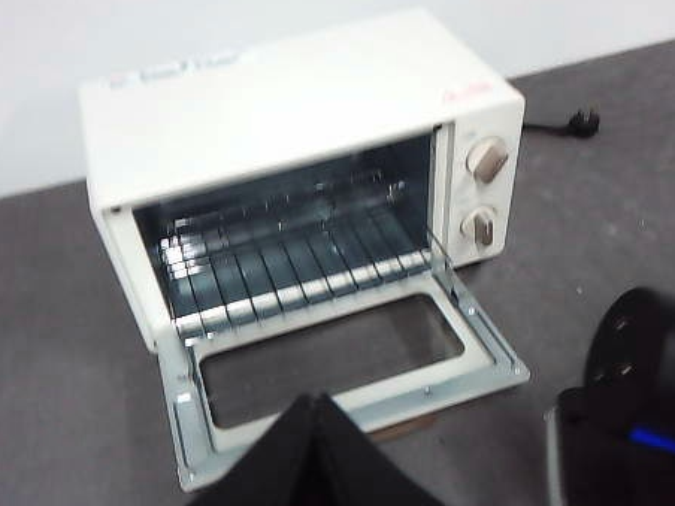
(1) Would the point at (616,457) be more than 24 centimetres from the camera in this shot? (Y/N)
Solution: Y
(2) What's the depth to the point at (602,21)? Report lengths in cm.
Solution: 99.5 centimetres
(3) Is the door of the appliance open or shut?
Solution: The door is open, folded down at the front.
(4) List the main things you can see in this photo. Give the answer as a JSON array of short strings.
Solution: ["white toaster oven", "wire rack", "two control knobs", "black power plug", "dark grey surface", "white wall", "black gripper parts"]
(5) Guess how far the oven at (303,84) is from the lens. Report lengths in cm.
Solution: 61.4 centimetres
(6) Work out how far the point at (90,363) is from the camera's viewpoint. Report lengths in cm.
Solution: 65.3 centimetres
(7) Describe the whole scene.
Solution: A white toaster oven sits on a dark grey surface in front of a white wall, with its door lowered and an empty wire rack inside. Two knobs are on the right side of its front, and a black plug lies on the surface behind it to the right. Dark parts, likely of the gripper, show at the bottom and right edges of the view.
